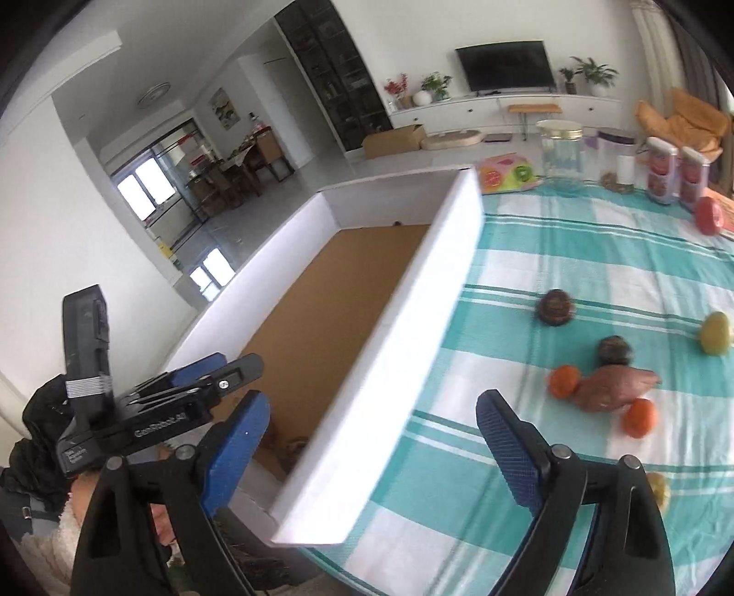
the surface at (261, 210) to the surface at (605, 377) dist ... 3.51 m
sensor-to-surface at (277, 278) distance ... 0.46 m
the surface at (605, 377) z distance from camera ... 0.16 m
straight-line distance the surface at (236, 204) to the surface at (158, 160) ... 1.91 m
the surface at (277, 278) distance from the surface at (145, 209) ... 5.05 m
